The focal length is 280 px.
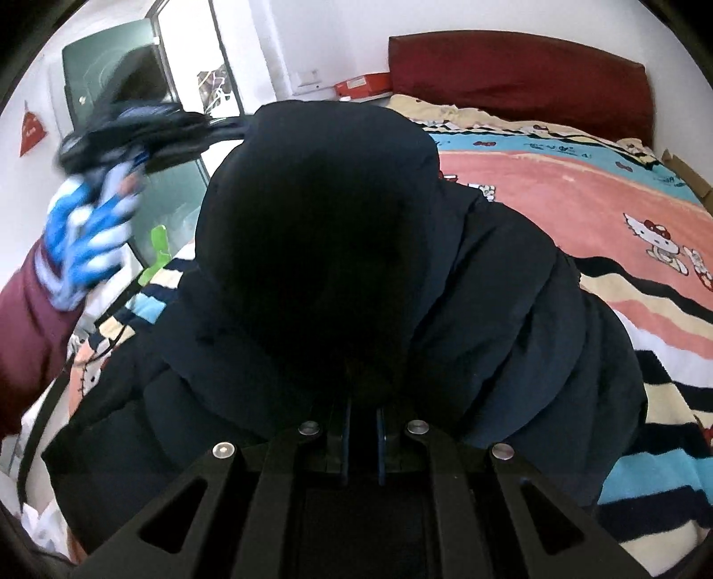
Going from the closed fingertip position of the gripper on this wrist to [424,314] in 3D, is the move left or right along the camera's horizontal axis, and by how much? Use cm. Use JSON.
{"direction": "right", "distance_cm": 2.6}

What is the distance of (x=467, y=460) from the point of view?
0.216ft

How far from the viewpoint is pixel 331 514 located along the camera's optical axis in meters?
0.10

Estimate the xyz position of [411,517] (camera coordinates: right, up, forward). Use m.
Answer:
(0.022, -0.097, 0.094)

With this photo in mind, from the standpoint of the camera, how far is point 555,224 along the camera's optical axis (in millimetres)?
379

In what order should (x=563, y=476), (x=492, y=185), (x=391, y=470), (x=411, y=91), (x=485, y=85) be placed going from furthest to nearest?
(x=411, y=91), (x=485, y=85), (x=492, y=185), (x=563, y=476), (x=391, y=470)

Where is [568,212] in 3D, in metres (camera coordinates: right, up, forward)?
(0.396, 0.174, 0.399)

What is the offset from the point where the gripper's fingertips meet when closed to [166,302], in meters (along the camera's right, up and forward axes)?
(-0.353, 0.038, 0.272)

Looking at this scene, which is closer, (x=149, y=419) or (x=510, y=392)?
(x=510, y=392)

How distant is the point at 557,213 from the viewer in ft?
1.32

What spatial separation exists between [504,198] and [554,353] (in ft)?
1.53

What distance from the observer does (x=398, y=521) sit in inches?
3.70

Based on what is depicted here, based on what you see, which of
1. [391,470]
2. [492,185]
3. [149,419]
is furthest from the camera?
[492,185]

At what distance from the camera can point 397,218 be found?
0.395 feet

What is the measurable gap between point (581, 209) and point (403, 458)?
1.947 ft

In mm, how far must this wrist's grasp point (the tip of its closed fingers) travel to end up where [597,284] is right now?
342

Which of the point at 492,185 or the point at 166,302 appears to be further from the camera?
the point at 492,185

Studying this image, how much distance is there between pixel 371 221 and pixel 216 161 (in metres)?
2.31

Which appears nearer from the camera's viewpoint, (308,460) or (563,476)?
(308,460)

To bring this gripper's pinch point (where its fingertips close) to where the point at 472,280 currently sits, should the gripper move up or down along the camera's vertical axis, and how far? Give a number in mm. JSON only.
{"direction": "up", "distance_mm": 47}

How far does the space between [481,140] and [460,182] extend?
47.1 cm

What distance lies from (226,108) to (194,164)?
1134mm

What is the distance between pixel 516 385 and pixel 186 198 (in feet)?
7.17

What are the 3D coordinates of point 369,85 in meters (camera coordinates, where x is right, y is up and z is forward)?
(0.033, 1.161, 1.128)

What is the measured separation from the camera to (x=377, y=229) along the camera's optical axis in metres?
0.12

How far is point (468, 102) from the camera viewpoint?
1.05 metres

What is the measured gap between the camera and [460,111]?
3.417 feet
